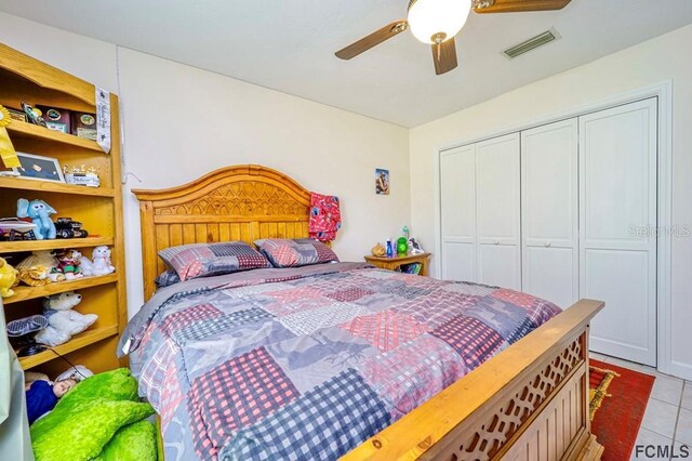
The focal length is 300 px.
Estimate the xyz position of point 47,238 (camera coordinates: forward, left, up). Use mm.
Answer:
(1601, 1613, -44)

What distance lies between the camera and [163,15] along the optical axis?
1.75 meters

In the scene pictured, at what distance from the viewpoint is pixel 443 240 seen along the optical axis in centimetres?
363

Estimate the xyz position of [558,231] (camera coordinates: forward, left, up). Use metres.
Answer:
(2.68, -1.92, 0.00)

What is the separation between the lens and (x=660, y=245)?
215 centimetres

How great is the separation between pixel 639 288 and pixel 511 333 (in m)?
1.99

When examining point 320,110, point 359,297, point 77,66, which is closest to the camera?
point 359,297

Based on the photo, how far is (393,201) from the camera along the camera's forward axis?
3.71m

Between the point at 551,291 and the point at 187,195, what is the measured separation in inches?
127

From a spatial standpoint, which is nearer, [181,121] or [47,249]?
[47,249]

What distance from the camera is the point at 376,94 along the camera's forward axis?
2865 millimetres

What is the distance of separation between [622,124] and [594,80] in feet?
1.39

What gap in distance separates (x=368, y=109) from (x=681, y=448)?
10.8ft

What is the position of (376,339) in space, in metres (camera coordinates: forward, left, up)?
(0.95, -0.10, -0.35)

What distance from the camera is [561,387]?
117 centimetres

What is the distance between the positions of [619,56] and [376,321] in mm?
2834

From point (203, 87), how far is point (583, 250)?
3422 mm

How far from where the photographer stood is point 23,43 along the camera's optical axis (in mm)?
1724

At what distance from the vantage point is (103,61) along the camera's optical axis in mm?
1966

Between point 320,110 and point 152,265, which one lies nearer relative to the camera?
point 152,265

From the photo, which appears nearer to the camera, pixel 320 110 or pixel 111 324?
pixel 111 324

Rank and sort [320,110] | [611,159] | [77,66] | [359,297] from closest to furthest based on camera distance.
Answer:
1. [359,297]
2. [77,66]
3. [611,159]
4. [320,110]

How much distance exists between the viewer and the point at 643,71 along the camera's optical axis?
217 cm
